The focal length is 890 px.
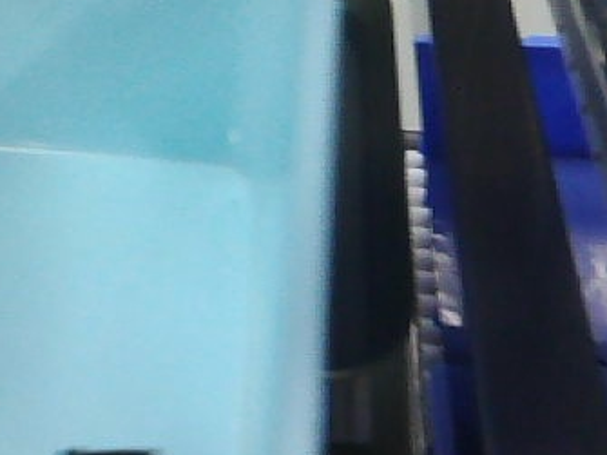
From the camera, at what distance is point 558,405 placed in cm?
29.6

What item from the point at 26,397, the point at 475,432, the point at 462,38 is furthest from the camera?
the point at 462,38

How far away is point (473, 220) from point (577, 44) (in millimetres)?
215

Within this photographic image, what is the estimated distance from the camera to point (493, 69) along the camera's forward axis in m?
0.411

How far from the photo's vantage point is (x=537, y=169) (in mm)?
368

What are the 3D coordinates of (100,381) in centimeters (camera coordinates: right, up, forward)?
(-4.7, -3.6, 20.3)

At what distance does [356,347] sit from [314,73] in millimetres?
199

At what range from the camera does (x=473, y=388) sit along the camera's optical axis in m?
0.293

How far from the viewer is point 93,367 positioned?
202 mm

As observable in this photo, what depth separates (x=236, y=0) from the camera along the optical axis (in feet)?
0.762

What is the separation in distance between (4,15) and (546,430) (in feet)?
0.669

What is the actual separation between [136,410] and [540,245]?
0.615 ft

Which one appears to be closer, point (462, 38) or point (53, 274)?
point (53, 274)

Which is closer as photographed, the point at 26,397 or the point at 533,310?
the point at 26,397

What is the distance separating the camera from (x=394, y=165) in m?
0.392

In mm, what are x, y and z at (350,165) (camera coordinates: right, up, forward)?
(20, 27, 399)

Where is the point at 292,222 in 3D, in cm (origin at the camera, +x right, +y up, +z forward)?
(-0.2, 0.1, 12.5)

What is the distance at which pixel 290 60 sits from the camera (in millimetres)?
166

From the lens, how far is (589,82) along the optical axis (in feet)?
1.626

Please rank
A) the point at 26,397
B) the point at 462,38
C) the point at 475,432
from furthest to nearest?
the point at 462,38 > the point at 475,432 > the point at 26,397

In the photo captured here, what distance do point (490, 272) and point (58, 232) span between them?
0.585ft

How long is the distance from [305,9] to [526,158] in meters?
0.230
